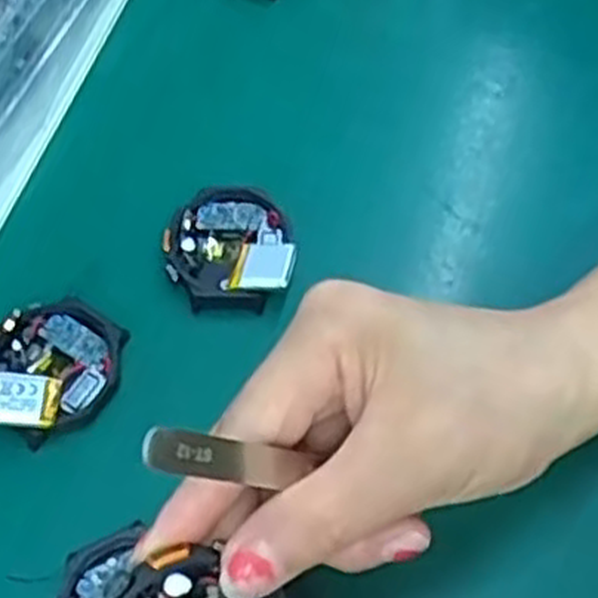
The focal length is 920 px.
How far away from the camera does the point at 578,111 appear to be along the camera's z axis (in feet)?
1.33

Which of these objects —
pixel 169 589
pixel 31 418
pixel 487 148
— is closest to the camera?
pixel 169 589

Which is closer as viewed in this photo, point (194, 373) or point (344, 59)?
point (194, 373)

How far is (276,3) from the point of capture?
430 millimetres

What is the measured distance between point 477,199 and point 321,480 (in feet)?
0.63

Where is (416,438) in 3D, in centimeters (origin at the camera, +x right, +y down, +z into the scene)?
(2.8, 3.4, 22.7)

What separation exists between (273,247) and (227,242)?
0.97 inches

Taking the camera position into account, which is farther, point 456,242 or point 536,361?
point 456,242

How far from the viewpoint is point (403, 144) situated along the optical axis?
397mm

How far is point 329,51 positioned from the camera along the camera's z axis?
0.42m

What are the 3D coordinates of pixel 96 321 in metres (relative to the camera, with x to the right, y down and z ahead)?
(-0.077, 0.009, 0.346)

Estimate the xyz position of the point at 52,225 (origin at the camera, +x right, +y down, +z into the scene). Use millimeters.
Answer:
(-104, -31, 382)

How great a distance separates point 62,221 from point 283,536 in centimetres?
20.7

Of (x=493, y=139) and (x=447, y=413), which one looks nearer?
(x=447, y=413)

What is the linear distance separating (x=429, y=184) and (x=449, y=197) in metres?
0.01

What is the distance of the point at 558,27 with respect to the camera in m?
0.43

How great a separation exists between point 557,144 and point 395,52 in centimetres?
8.4

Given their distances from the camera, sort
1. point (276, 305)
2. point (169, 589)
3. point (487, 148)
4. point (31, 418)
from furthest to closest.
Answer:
1. point (487, 148)
2. point (276, 305)
3. point (31, 418)
4. point (169, 589)

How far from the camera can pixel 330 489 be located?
0.730 feet

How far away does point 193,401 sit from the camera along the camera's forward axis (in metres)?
0.34

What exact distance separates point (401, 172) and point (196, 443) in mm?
211

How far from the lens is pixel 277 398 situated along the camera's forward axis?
23.1cm

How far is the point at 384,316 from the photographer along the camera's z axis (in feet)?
0.79
